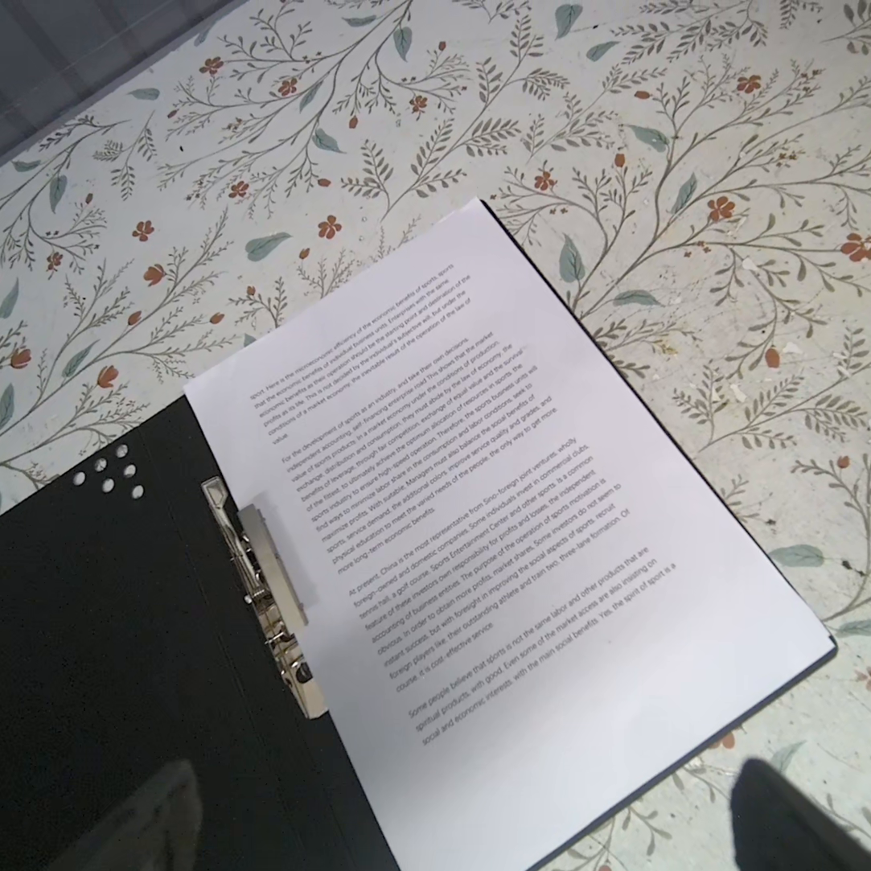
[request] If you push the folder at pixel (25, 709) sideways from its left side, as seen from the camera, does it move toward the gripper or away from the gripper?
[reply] toward the gripper
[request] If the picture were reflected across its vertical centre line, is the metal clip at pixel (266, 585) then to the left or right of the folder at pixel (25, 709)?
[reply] left
